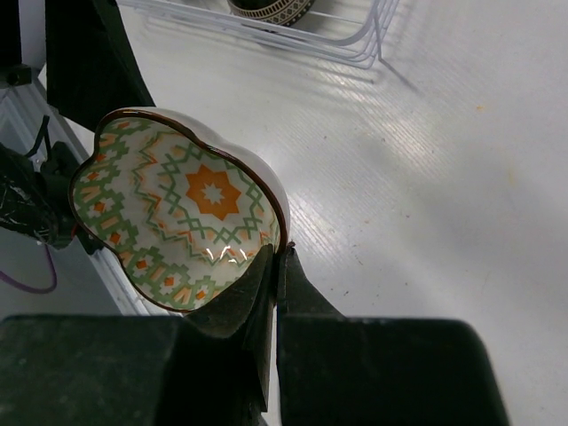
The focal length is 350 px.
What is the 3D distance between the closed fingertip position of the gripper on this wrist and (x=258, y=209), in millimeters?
23

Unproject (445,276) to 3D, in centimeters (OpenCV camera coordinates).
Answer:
(14.7, 6.2, 33.3)

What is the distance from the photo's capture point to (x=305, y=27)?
15.89 inches

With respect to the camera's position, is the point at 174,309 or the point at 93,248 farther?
the point at 93,248

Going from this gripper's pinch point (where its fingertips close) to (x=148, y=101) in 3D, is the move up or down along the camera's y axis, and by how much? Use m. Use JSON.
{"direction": "up", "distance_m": 0.071}

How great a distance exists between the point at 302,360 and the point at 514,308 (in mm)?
348

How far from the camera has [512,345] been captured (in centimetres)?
30.8

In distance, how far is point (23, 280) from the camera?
619 millimetres

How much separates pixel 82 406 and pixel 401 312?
1.162 feet

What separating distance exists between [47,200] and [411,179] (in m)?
0.479

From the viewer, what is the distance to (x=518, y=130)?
0.311 m

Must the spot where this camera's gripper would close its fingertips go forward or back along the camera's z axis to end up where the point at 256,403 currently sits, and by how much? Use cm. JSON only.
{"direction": "back", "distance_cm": 7.6}

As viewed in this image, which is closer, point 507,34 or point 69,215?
point 507,34

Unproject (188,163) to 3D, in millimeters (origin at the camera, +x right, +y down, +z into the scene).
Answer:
(-45, -21, 152)

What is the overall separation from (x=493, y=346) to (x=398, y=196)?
0.532 ft

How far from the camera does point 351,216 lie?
0.374 m

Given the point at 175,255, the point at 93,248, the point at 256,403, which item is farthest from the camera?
the point at 93,248

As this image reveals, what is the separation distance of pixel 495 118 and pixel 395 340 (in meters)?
0.352

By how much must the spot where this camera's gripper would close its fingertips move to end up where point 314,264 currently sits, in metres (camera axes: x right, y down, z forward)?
(0.031, 0.041, 0.239)

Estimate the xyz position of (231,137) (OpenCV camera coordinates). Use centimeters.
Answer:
(-7.6, -9.4, 44.2)

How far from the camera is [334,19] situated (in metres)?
0.389

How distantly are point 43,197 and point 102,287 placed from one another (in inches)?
6.10

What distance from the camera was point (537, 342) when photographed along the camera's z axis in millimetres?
300

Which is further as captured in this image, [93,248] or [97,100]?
[93,248]

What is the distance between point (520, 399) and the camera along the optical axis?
30.4 cm

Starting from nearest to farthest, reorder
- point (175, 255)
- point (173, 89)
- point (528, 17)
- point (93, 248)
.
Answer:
1. point (175, 255)
2. point (528, 17)
3. point (173, 89)
4. point (93, 248)

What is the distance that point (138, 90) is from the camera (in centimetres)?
16.0
